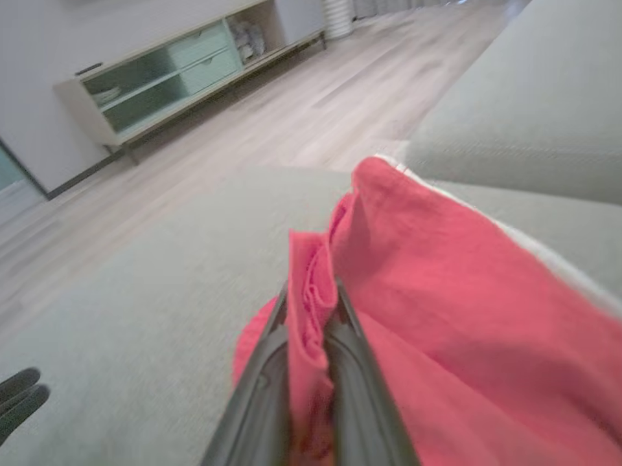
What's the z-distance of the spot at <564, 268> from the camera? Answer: About 20 cm.
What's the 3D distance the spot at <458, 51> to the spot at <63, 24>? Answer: I get 217 cm.
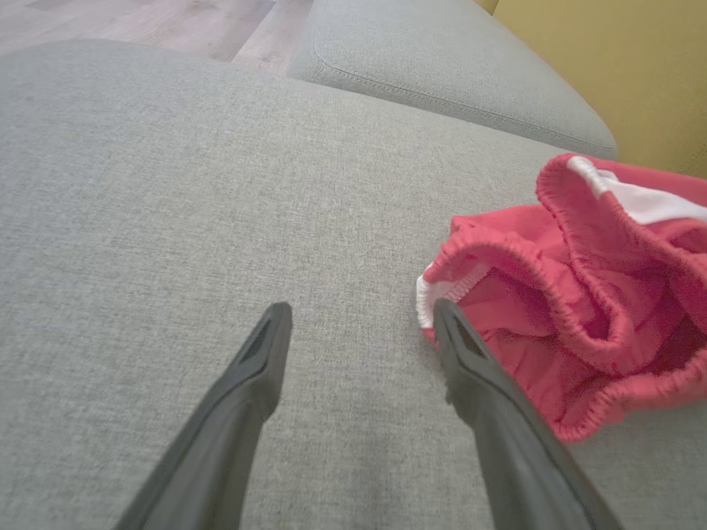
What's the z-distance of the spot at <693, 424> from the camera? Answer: About 15 cm.
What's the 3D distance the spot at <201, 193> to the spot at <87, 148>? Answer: I get 7 cm.
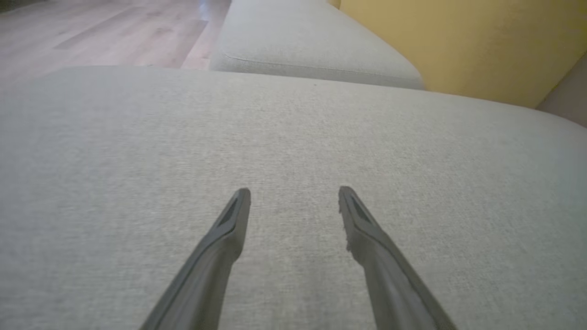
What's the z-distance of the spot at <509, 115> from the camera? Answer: About 35 cm.
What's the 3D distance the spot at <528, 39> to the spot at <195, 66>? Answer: I get 132 cm.
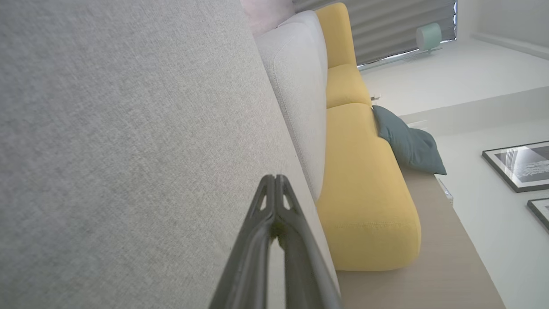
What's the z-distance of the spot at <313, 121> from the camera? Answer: About 77 cm.
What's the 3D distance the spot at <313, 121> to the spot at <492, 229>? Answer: I get 119 cm.
